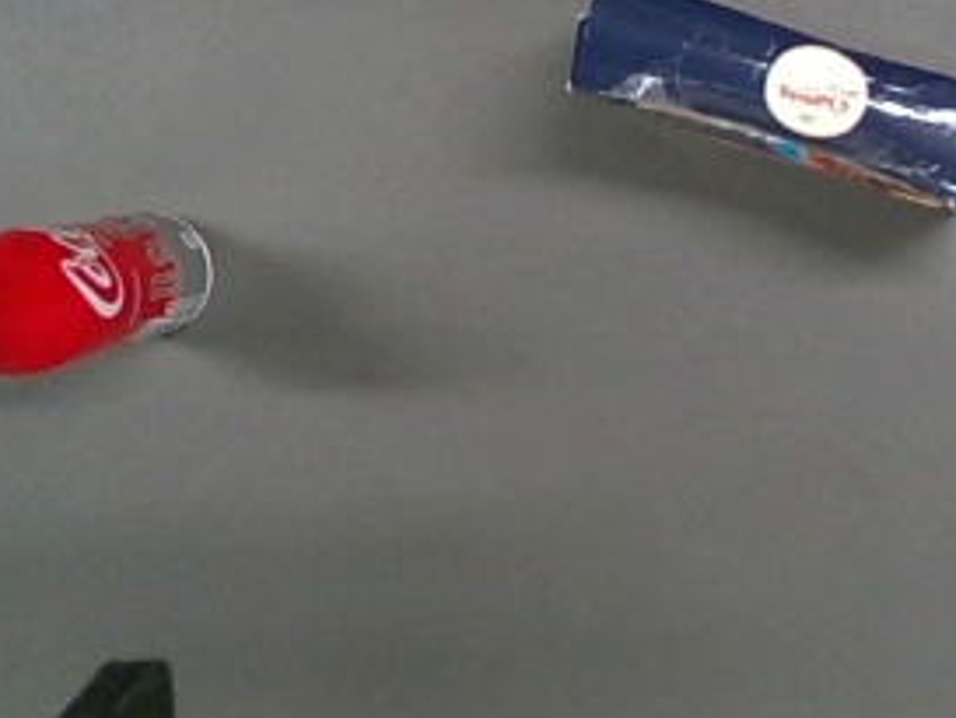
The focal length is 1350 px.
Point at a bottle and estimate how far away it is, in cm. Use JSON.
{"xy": [22, 299], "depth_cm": 44.8}
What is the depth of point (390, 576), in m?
0.582
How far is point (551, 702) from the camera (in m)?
0.580
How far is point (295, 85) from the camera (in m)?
0.572
